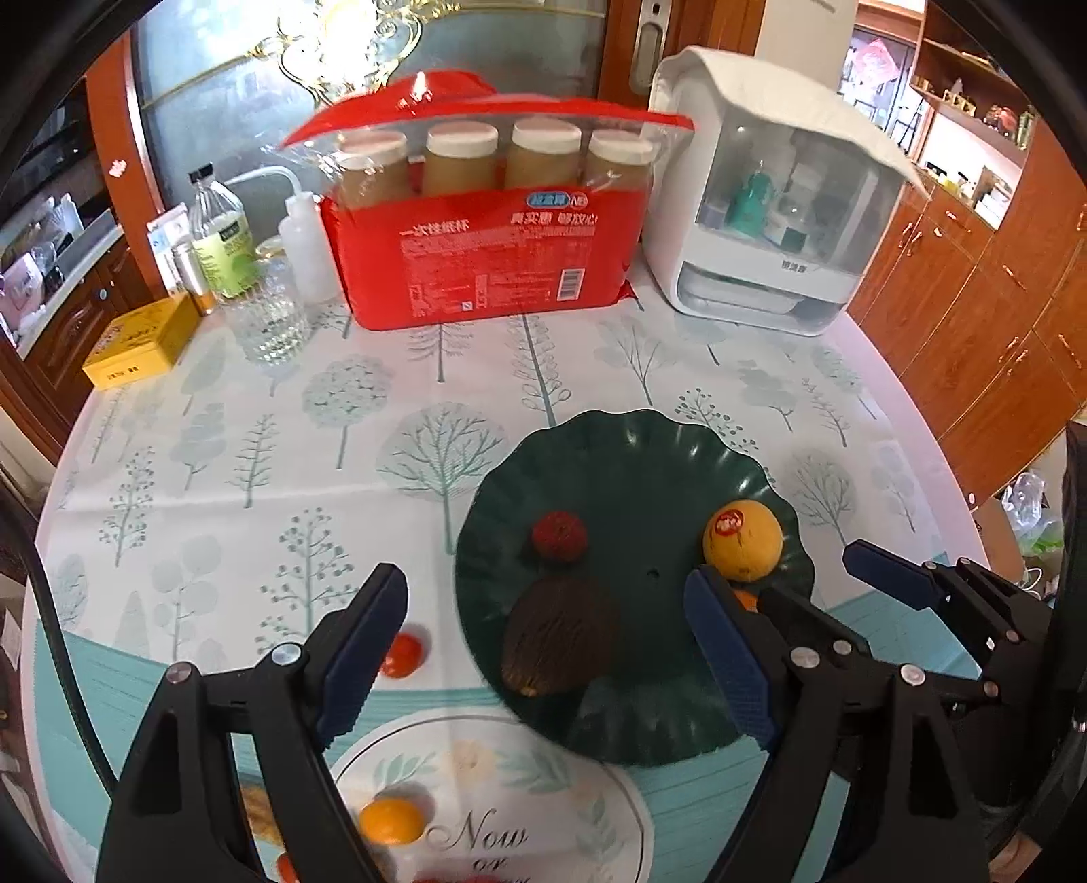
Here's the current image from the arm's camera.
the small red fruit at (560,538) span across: 0.035 meters.
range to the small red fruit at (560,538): 0.245 meters.
